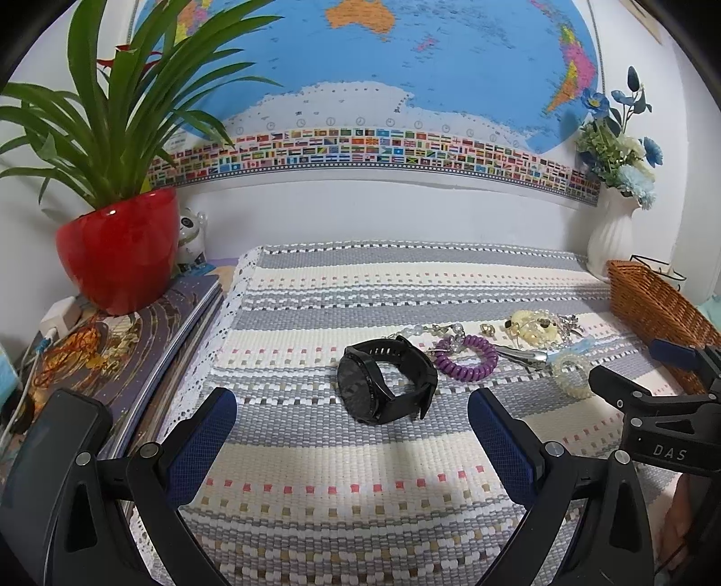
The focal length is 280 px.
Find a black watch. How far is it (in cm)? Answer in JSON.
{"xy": [366, 395], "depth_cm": 16.0}
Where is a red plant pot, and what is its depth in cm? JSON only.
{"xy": [118, 251], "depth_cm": 18.1}
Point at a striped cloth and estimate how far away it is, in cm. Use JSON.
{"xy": [309, 495], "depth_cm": 13.0}
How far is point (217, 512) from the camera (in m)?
0.113
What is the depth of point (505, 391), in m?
0.187
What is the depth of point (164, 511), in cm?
3.9
